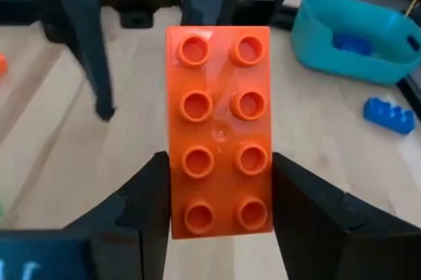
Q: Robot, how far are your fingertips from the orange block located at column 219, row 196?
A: I'd put it at 1.7 centimeters.
